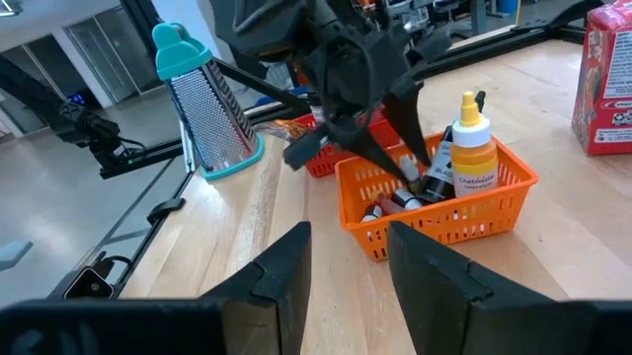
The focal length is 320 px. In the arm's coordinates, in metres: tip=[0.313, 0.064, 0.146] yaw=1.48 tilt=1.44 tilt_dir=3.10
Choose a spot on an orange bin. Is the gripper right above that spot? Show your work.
Orange bin: pixel (444, 212)
Spot straight below the gripper: below the image
Error right in the image ≈ 0.058 m
Error up in the image ≈ 0.119 m
Image right, in the arm's axes = (cos(yaw), sin(yaw)) = (cos(1.48), sin(1.48)) = (0.091, 0.996)
Image up, in the arm's axes = (-sin(yaw), cos(yaw)) = (-0.996, 0.091)
Move = error right × image right + error up × image up = 0.058 × (0.091, 0.996) + 0.119 × (-0.996, 0.091) = (-0.113, 0.069) m
Goal = tip + move = (0.313, 0.064) + (-0.113, 0.069) = (0.200, 0.133) m
Distance to move = √((-0.113)² + 0.069²) = 0.132 m
Lined up (within 0.02 m)? 0.132 ≥ 0.02, so no
